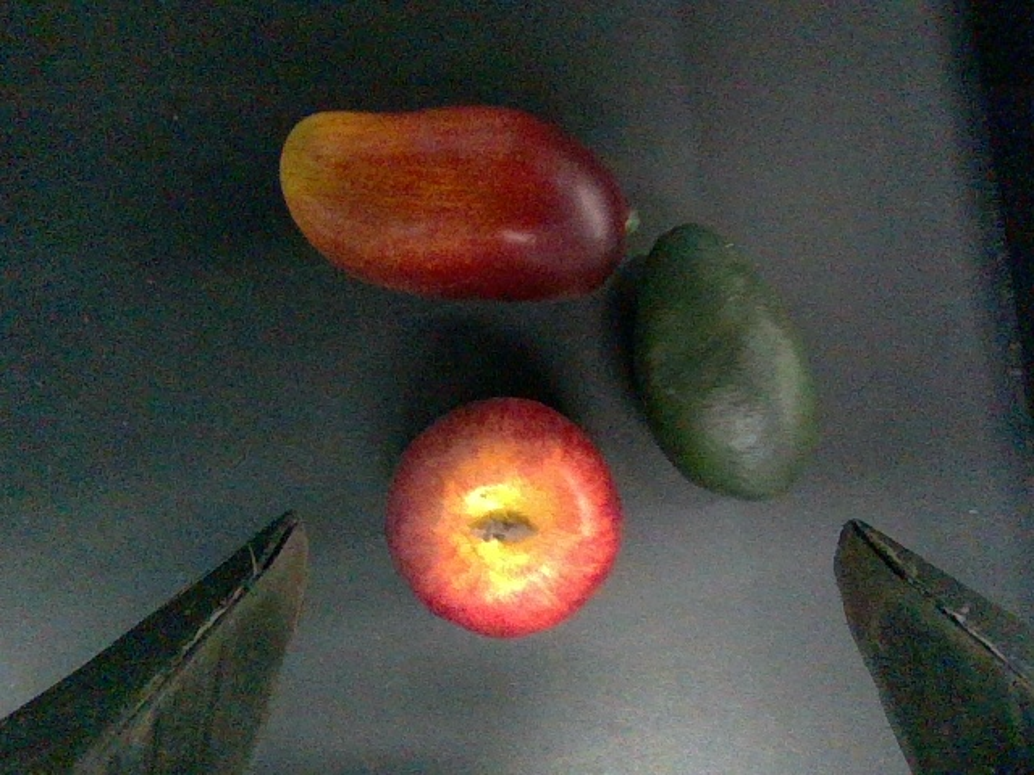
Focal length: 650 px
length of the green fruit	94 mm.
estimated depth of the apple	184 mm.
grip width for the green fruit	53 mm.
